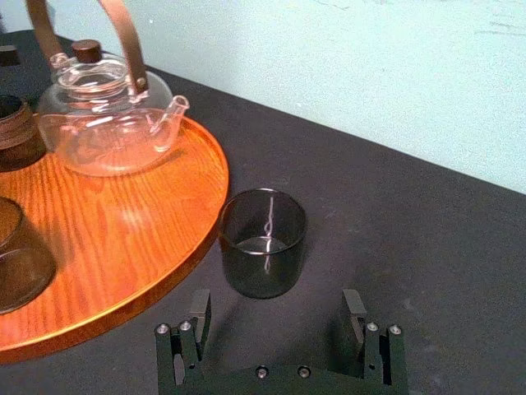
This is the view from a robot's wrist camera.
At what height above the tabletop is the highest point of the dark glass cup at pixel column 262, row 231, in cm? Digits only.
5.8

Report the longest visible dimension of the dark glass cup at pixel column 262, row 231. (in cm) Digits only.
8.4

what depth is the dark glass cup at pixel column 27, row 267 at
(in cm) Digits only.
23.0

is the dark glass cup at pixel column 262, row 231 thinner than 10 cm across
Yes.

